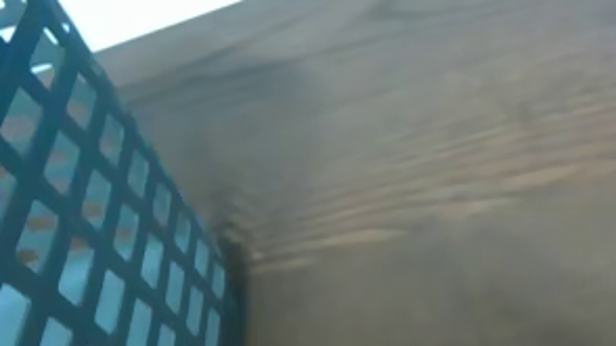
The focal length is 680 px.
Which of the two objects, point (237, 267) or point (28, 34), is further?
point (237, 267)

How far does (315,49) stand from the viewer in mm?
600

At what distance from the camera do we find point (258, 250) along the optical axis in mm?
476

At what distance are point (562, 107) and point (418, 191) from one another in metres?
0.115

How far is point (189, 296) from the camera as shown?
14.29 inches

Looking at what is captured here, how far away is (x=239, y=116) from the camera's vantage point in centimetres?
58.0

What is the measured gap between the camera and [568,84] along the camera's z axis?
0.459 m

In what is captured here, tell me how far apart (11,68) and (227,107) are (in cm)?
32.3

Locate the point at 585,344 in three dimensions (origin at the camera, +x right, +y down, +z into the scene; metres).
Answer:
(0.146, 0.091, 0.336)

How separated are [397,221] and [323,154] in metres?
0.093

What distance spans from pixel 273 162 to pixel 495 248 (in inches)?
7.68

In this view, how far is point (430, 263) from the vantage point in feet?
1.348

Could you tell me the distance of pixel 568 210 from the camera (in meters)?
0.393

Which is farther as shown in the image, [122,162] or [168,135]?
[168,135]

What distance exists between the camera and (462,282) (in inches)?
15.45

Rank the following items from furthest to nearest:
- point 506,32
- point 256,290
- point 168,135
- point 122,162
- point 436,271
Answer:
point 168,135
point 506,32
point 256,290
point 436,271
point 122,162

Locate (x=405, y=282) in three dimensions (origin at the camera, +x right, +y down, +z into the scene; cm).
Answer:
(5.9, 6.6, 41.0)

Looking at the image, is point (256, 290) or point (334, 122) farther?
point (334, 122)

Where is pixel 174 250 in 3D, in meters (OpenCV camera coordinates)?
(-0.065, 0.040, 0.360)

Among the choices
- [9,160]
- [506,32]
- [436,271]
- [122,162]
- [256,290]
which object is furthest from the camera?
[506,32]

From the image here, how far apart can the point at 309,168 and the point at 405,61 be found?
0.393ft

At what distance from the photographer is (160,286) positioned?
13.23 inches

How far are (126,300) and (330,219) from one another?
18.8 cm
